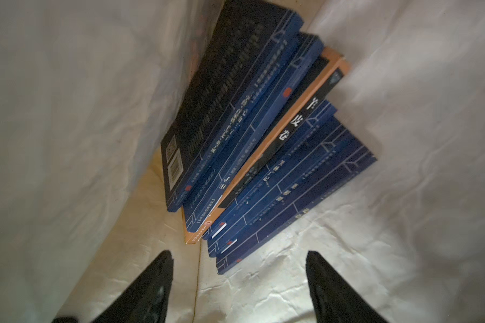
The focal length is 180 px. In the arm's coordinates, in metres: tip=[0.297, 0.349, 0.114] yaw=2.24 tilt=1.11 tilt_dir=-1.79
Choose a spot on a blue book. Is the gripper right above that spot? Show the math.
Blue book: pixel (206, 193)
Spot straight below the gripper: (320, 249)
Offset right in the picture ~ -0.055 m
Offset up in the picture ~ 0.040 m
Picture right, in the arm's axes = (cos(yaw), sin(yaw)) = (cos(2.24), sin(2.24)) = (-0.620, 0.784)
Picture up, in the arm's axes = (-sin(yaw), cos(yaw)) = (-0.784, -0.620)
Move = offset right * picture right + offset up * picture up = -0.055 * (-0.620, 0.784) + 0.040 * (-0.784, -0.620) = (0.003, -0.068) m
New position = tip + move = (0.297, 0.349) + (0.003, -0.068) = (0.300, 0.281) m
Distance to move = sqrt(0.003**2 + (-0.068)**2) = 0.068 m
Lined up (within 0.02 m)? 0.068 >= 0.02, so no
